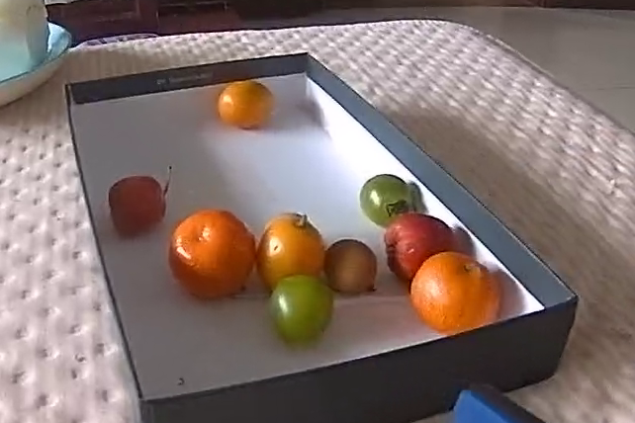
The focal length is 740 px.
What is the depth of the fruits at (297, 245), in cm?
32.6
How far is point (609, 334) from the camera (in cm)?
29.9
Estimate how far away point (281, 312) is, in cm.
30.3
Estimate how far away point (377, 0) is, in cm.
255.2
